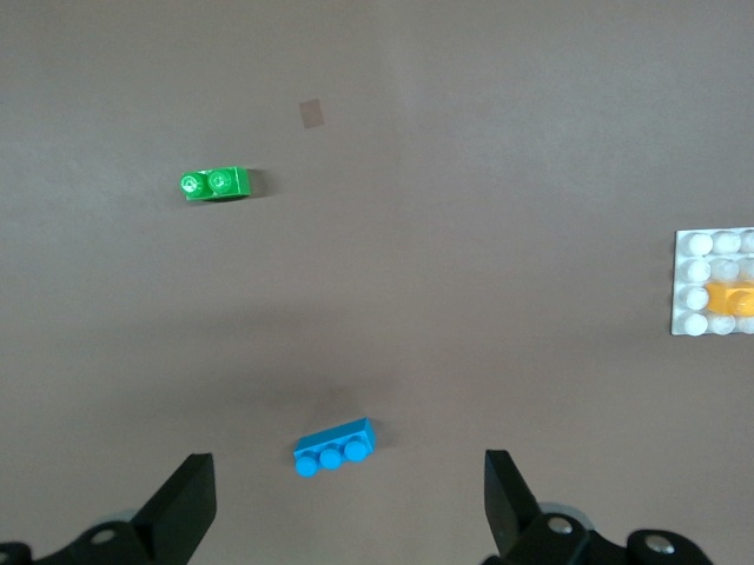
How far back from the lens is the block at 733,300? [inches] 20.6 inches.
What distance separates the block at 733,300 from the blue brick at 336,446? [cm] 49.5 centimeters.
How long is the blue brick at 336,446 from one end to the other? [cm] 10.1 centimeters.
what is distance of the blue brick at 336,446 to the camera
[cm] 55.3 centimeters.
